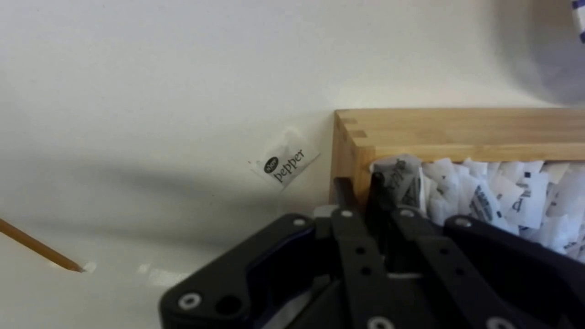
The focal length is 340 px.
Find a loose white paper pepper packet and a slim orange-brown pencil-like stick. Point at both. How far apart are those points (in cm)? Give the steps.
Loose white paper pepper packet: pixel (288, 160), depth ≈ 21.3 cm
Slim orange-brown pencil-like stick: pixel (39, 247), depth ≈ 22.7 cm
Offset across the image ≈ 17.8 cm
Depth offset = 22.7 − 21.3 = 1.4 cm
Distance = √(offset across the image² + depth offset²) = √(17.8² + 1.4²) = 17.9 cm
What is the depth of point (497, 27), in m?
0.188
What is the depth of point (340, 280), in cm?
8.9
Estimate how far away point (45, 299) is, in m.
0.248
